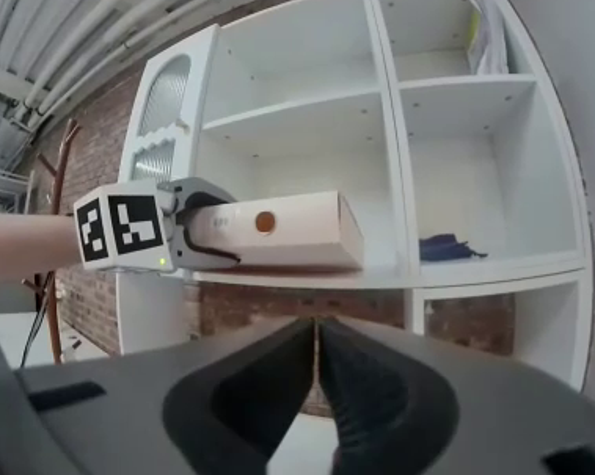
Tell me the distance from the viewpoint to the box at <292, 232>.
A. 0.487 m B. 0.264 m
B. 0.264 m

The point at <465, 289> is how far from the camera?
A. 0.969 m B. 0.288 m C. 0.528 m D. 0.157 m
B. 0.288 m

How far are the point at <443, 298> and the box at <292, 232> from each other?
A. 0.122 m B. 0.856 m C. 0.233 m D. 0.447 m
C. 0.233 m

Is distance camera to the point at <115, 119> smaller than 3 m?
A. Yes B. No
A. Yes

